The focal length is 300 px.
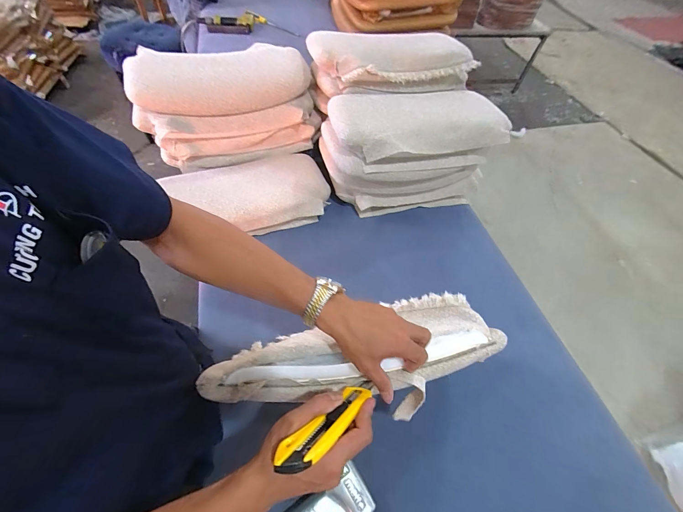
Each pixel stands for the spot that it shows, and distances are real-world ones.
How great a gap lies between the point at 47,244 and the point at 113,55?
213.0 cm

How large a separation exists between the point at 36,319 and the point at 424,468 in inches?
22.53

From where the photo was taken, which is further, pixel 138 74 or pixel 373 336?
pixel 138 74

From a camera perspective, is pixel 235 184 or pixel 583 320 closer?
pixel 235 184

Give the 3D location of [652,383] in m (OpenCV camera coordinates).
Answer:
(1.389, 0.571, 1.320)

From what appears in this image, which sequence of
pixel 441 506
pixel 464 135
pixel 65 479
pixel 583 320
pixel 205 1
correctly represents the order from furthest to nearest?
1. pixel 205 1
2. pixel 583 320
3. pixel 464 135
4. pixel 441 506
5. pixel 65 479

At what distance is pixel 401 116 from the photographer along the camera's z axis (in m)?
0.70

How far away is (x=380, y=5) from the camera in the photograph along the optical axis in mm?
1038

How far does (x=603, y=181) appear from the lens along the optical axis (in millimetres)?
2075

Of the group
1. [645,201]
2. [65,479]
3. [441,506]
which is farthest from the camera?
[645,201]

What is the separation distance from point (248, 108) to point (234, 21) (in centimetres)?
100.8

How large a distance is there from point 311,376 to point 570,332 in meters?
1.37

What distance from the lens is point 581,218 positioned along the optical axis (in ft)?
6.33

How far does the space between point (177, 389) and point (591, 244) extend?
226.6 centimetres

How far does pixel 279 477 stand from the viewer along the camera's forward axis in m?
0.28

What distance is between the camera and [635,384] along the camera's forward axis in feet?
4.25

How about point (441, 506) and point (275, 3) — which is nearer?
point (441, 506)

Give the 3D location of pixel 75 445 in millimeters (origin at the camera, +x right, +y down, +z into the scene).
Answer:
(-199, 141, 220)

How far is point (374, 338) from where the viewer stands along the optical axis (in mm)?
341

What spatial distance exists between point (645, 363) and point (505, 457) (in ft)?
4.36

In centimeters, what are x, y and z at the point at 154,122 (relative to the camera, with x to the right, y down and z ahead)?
(-46.1, -32.8, 72.7)

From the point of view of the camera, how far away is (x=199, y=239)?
1.090 feet

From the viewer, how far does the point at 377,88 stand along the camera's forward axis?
2.583 feet
